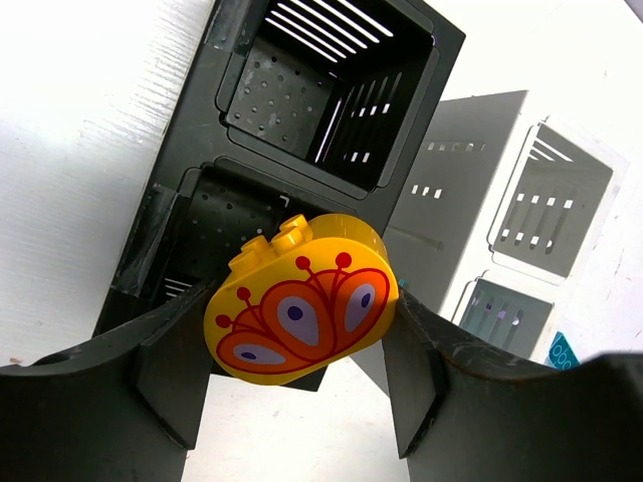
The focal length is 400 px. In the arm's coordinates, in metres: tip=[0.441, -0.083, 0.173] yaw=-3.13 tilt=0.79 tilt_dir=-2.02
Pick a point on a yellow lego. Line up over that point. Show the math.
Yellow lego: at (306, 298)
Spot straight below the gripper: (299, 289)
Error right in the picture ≈ -0.007 m
Error up in the picture ≈ 0.004 m
Picture right, in the arm's axes = (cos(yaw), sin(yaw)) = (cos(-3.13), sin(-3.13)) = (-1.000, -0.012)
Picture up, in the arm's axes = (-sin(yaw), cos(yaw)) = (0.012, -1.000)
Move = error right × picture right + error up × picture up = -0.007 × (-1.000, -0.012) + 0.004 × (0.012, -1.000) = (0.007, -0.004) m
Goal = tip + move = (0.441, -0.083) + (0.007, -0.004) = (0.448, -0.087) m
Length of the move = √(0.007² + (-0.004)²) = 0.008 m
Already lined up (within 0.02 m)? 0.008 < 0.02, so yes
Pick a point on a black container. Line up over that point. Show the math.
Black container: at (308, 99)
Spot straight below the gripper: (299, 289)
Error right in the picture ≈ 0.059 m
Error up in the picture ≈ 0.091 m
Picture right, in the arm's axes = (cos(yaw), sin(yaw)) = (cos(-3.13), sin(-3.13)) = (-1.000, -0.012)
Picture up, in the arm's axes = (-sin(yaw), cos(yaw)) = (0.012, -1.000)
Move = error right × picture right + error up × picture up = 0.059 × (-1.000, -0.012) + 0.091 × (0.012, -1.000) = (-0.058, -0.092) m
Goal = tip + move = (0.441, -0.083) + (-0.058, -0.092) = (0.383, -0.175) m
Length of the move = √((-0.058)² + (-0.092)²) = 0.109 m
Already lined up (within 0.02 m)? 0.109 ≥ 0.02, so no
